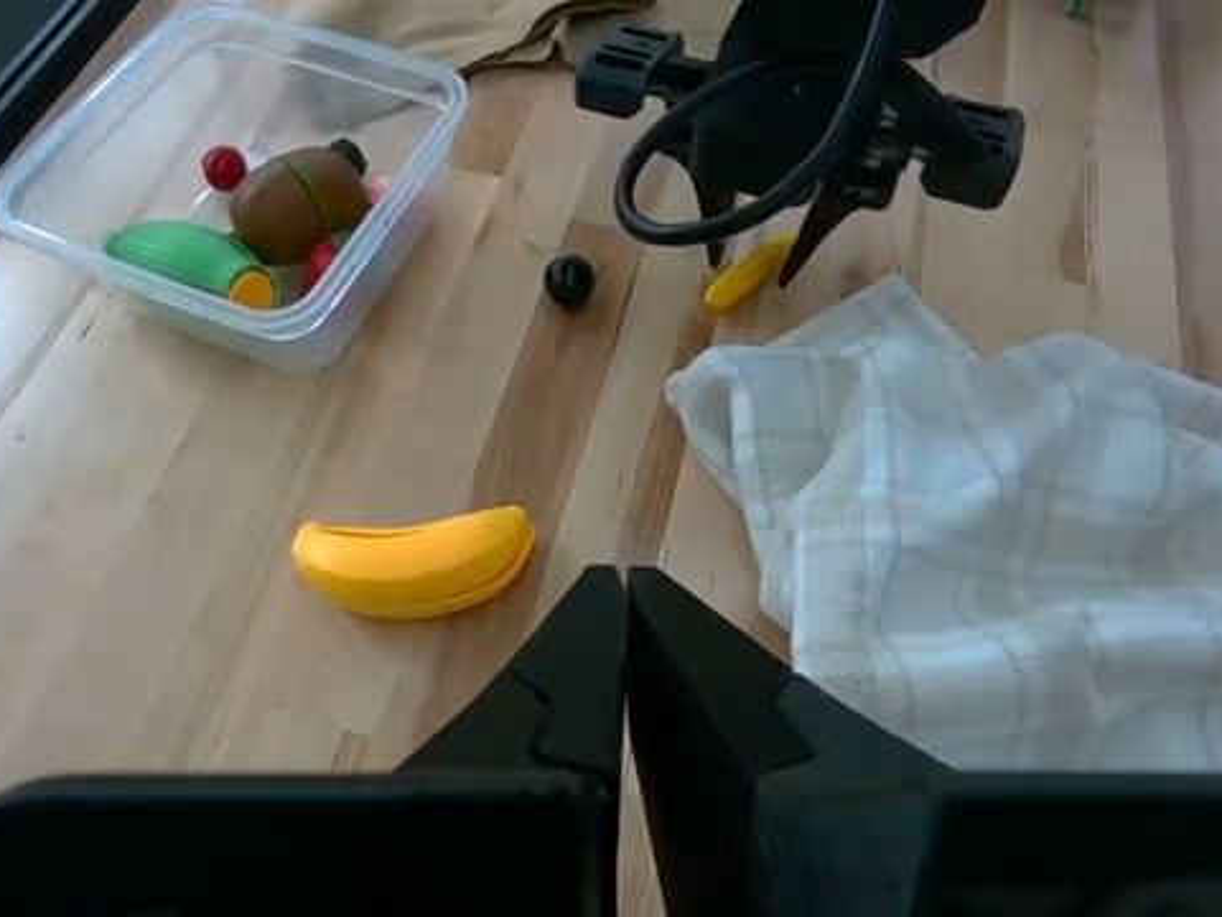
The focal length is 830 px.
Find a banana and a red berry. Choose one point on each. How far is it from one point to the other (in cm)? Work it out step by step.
Banana: pixel (421, 571), depth ≈ 31.5 cm
Red berry: pixel (225, 161), depth ≈ 43.1 cm
Difference across the image ≈ 23.5 cm
Depth difference = 43.1 − 31.5 = 11.6 cm
Total distance = √(difference across the image² + depth difference²) = √(23.5² + 11.6²) = 26.2 cm
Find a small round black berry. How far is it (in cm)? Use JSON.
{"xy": [568, 276], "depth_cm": 39.7}
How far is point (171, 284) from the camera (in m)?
0.352
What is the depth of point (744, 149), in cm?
30.4
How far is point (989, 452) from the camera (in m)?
0.309
